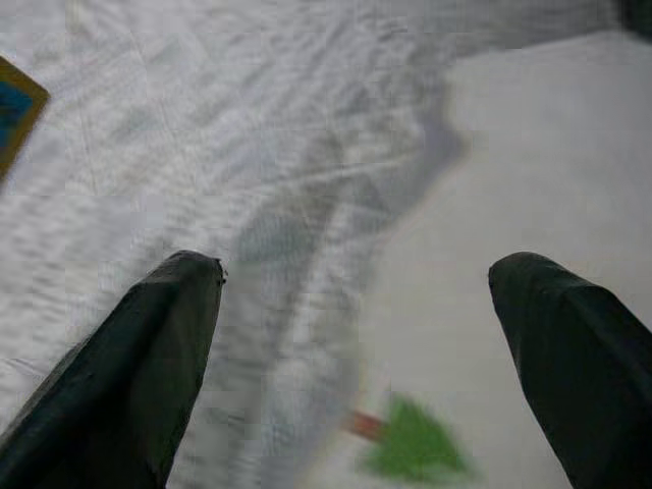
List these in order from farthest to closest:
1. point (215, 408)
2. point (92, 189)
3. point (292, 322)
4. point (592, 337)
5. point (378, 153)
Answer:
point (378, 153) → point (92, 189) → point (292, 322) → point (215, 408) → point (592, 337)

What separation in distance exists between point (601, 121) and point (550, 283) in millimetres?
252

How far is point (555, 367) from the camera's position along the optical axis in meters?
0.077

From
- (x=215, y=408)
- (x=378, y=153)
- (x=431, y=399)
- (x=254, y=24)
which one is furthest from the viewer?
(x=254, y=24)

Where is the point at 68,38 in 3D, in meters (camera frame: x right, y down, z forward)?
(-0.402, -0.319, 0.658)

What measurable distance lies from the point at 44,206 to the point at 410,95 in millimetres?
480

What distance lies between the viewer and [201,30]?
704 mm

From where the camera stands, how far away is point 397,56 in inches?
26.84

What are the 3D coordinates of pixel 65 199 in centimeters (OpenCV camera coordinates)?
(-26.5, -4.3, 42.8)

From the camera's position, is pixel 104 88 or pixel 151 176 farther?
pixel 104 88

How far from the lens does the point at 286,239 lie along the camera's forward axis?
0.415 m

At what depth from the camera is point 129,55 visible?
2.074 ft

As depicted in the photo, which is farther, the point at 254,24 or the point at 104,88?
the point at 254,24

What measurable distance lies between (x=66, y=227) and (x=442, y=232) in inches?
13.91

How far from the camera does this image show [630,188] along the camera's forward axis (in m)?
0.227

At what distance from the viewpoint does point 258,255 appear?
399mm

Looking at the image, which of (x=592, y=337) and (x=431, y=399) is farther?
(x=431, y=399)

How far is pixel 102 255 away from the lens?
1.258 feet

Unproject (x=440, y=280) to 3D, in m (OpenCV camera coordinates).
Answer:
(0.066, 0.023, 0.236)

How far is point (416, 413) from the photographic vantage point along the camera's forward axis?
0.189 m

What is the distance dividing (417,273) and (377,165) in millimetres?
271

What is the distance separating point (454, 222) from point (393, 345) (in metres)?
0.090

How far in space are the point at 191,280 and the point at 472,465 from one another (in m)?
0.145
